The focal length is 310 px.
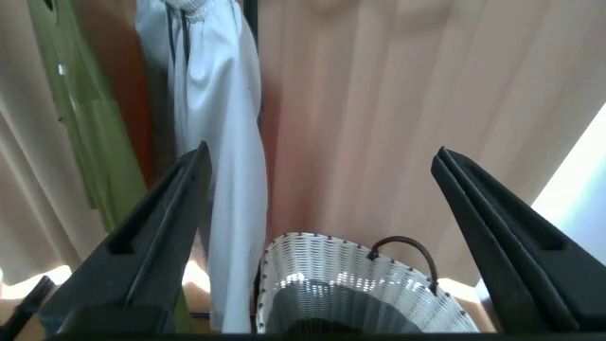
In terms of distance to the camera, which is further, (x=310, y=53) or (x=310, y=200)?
(x=310, y=200)

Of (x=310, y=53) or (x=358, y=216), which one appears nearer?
(x=310, y=53)

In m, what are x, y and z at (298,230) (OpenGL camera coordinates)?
(-0.008, -0.179, -0.925)

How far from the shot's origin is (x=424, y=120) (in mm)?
751

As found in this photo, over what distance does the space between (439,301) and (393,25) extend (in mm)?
556

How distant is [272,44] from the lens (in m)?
0.58

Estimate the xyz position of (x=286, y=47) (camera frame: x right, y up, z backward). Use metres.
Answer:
(-0.029, 0.236, -0.583)

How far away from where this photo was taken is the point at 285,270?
2.444ft

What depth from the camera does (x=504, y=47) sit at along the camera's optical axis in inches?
25.46

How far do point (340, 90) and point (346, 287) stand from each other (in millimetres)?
474

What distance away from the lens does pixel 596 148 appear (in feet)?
2.41

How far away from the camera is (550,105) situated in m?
0.72

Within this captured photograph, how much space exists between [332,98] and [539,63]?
45.5 cm

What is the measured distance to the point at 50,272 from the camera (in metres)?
0.87

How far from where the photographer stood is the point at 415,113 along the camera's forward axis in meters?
0.73

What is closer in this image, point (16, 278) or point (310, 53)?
point (310, 53)

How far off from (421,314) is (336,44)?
1.945ft

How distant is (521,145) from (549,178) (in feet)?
0.54

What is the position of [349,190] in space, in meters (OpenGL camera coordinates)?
(0.136, -0.055, -0.862)

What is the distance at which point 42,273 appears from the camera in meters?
0.86

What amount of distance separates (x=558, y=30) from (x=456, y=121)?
0.26 m
